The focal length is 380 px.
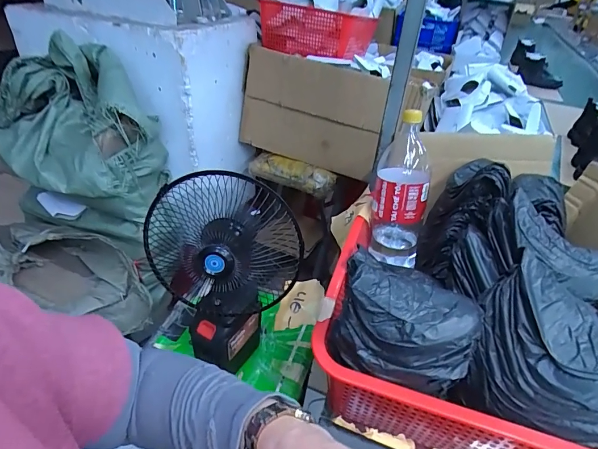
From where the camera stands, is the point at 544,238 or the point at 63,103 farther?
the point at 63,103

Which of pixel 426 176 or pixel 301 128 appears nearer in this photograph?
pixel 426 176

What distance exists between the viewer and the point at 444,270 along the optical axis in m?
0.60

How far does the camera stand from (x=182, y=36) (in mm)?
989

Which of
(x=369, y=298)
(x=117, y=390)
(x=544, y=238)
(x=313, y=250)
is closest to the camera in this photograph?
(x=117, y=390)

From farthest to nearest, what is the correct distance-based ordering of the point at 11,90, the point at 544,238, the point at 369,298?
the point at 11,90 > the point at 544,238 > the point at 369,298

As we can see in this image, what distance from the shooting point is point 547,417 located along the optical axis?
389 millimetres

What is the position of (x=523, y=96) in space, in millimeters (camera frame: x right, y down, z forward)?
(819, -465, 1380)

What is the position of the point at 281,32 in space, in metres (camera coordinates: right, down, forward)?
(-0.059, -0.671, 1.319)

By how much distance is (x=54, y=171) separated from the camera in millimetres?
1001

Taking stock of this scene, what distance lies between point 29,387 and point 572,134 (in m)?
2.09

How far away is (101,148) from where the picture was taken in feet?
3.27

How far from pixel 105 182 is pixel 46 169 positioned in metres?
0.16

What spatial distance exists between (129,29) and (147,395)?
3.384ft

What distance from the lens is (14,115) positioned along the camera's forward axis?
40.84 inches

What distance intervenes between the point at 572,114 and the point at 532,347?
1822 mm

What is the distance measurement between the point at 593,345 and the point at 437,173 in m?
0.43

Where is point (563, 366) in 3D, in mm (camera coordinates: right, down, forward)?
(262, 141, 375)

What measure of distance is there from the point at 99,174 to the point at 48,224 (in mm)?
377

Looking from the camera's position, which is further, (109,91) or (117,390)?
(109,91)

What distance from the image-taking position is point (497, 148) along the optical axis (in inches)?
27.89

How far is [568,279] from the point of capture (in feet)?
1.49

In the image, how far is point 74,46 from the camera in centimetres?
99.5
